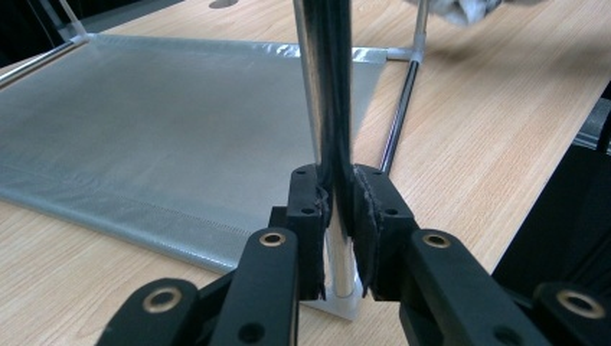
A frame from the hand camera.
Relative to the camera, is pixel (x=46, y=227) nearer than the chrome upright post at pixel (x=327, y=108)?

no

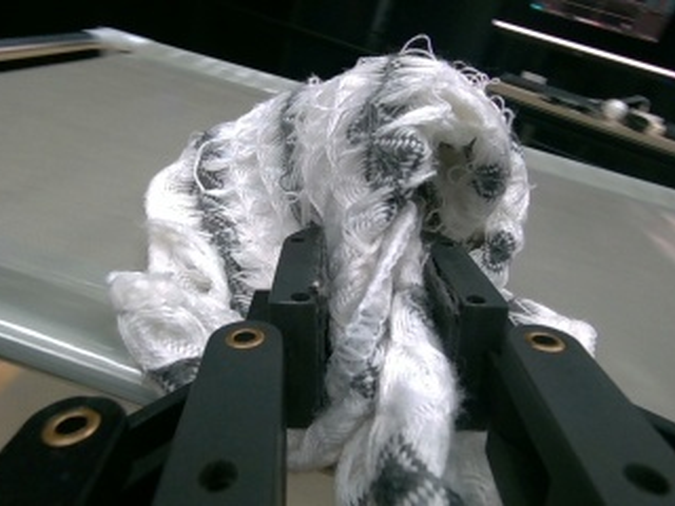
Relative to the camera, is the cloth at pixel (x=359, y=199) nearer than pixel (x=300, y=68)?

yes

